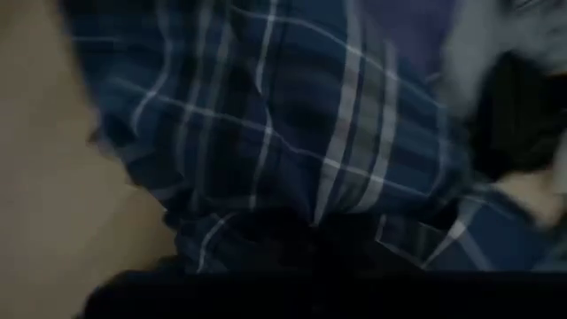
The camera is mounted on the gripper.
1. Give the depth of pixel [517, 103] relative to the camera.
22.9 centimetres
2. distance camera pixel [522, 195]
25.6 centimetres
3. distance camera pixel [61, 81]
20.1 centimetres
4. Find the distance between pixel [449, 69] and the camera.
22.8 centimetres
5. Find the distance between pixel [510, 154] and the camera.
22.6 centimetres
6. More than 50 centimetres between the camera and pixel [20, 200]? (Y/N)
N
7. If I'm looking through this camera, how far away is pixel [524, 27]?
23.0 centimetres
